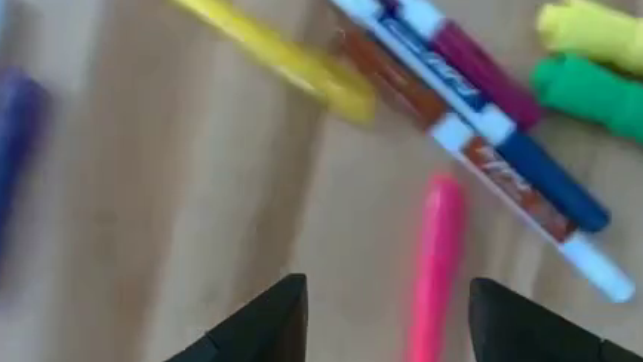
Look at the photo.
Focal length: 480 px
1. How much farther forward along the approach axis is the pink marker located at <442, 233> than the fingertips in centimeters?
Approx. 5.8 cm.
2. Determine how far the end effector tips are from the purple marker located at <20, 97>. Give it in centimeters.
Approx. 14.9 cm.
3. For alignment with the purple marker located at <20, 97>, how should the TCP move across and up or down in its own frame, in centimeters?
Left 12.5 cm, then up 3.9 cm.
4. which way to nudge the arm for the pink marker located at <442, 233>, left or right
Right.
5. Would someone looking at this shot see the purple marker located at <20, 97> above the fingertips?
Yes.
